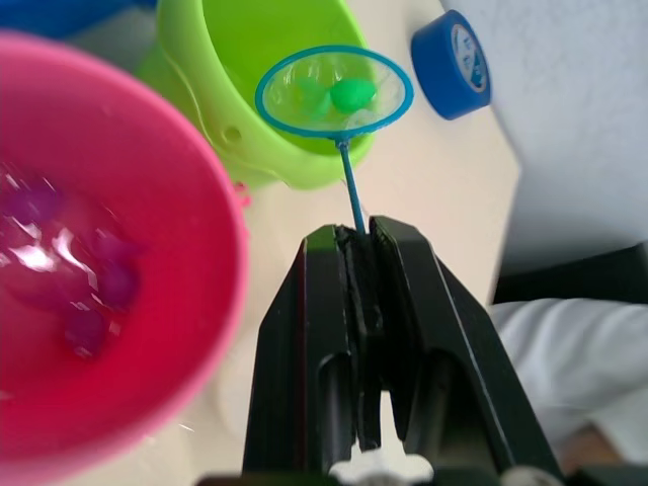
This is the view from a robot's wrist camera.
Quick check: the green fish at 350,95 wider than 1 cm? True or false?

true

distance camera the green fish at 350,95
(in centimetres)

18.2 cm

